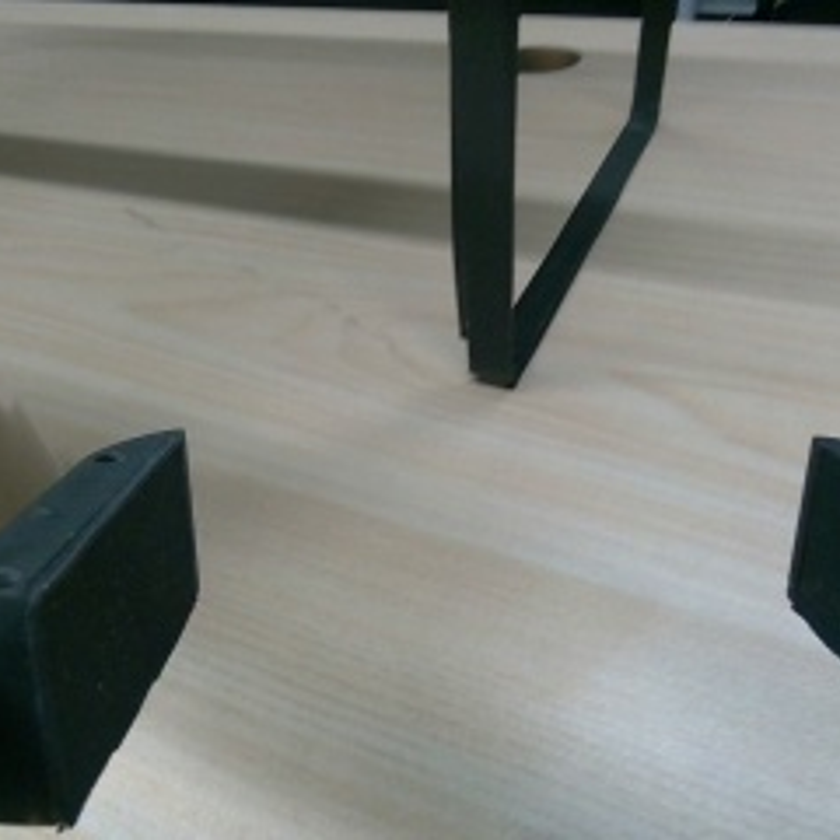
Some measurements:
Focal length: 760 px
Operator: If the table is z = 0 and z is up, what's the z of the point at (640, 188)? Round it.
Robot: Its height is 0 inches.
